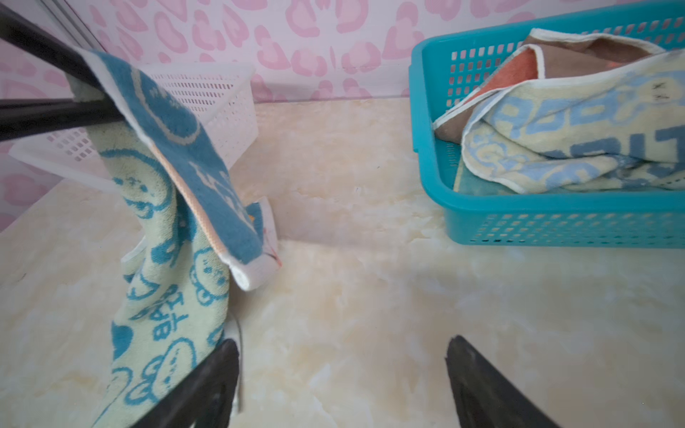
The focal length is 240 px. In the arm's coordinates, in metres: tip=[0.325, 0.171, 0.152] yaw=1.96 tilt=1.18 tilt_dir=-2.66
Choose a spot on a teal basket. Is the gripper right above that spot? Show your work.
Teal basket: at (617, 223)
Going straight down, the gripper lands at: (372, 393)
Offset right in the image ≈ 0.211 m
Offset up in the image ≈ 0.095 m
Image right, in the arm's axes = (cos(yaw), sin(yaw)) = (cos(1.96), sin(1.96)) = (-0.379, 0.925)
Image up, in the arm's axes = (-sin(yaw), cos(yaw)) = (-0.925, -0.379)
Move = offset right × image right + offset up × image up = 0.211 × (-0.379, 0.925) + 0.095 × (-0.925, -0.379) = (-0.168, 0.159) m
New position = tip + move = (0.325, 0.171) + (-0.168, 0.159) = (0.157, 0.330) m
Distance to move = √((-0.168)² + 0.159²) = 0.231 m
Lined up (within 0.02 m)? 0.231 ≥ 0.02, so no
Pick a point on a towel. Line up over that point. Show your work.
Towel: at (167, 308)
Going straight down, the gripper lands at: (372, 393)
Offset right in the image ≈ -0.197 m
Offset up in the image ≈ 0.068 m
Image right, in the arm's axes = (cos(yaw), sin(yaw)) = (cos(1.96), sin(1.96)) = (-0.379, 0.925)
Image up, in the arm's axes = (-sin(yaw), cos(yaw)) = (-0.925, -0.379)
Move = offset right × image right + offset up × image up = -0.197 × (-0.379, 0.925) + 0.068 × (-0.925, -0.379) = (0.012, -0.208) m
New position = tip + move = (0.325, 0.171) + (0.012, -0.208) = (0.337, -0.037) m
Distance to move = √(0.012² + (-0.208)²) = 0.208 m
Lined up before the move (within 0.02 m)? 0.208 ≥ 0.02, so no
